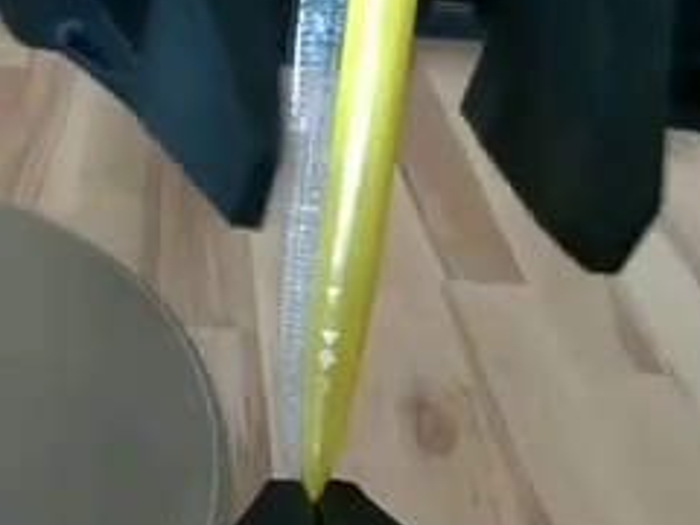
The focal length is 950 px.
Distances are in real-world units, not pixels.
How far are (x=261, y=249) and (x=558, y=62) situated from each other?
1.118ft

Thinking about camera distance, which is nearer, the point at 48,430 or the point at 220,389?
the point at 48,430

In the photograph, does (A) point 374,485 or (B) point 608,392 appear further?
(B) point 608,392

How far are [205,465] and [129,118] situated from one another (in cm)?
29.3

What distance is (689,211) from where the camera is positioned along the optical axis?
1.884ft

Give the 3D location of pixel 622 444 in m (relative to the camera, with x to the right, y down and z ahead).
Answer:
(0.109, 0.074, 0.390)

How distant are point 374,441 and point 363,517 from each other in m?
0.277

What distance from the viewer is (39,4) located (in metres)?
0.152

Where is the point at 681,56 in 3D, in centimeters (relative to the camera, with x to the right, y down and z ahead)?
(6.4, -3.9, 20.0)

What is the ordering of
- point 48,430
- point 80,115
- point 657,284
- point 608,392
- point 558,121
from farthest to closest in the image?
point 80,115 > point 657,284 > point 608,392 > point 48,430 > point 558,121

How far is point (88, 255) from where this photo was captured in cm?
44.3

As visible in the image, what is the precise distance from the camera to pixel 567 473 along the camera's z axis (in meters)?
0.369

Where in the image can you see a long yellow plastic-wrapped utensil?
[339, 158]

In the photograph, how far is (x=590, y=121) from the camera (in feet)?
0.410

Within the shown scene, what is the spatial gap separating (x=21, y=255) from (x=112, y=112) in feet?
0.541

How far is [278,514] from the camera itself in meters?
0.093

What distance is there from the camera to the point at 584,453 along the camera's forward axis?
1.250 feet

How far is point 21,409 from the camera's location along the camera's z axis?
347 mm
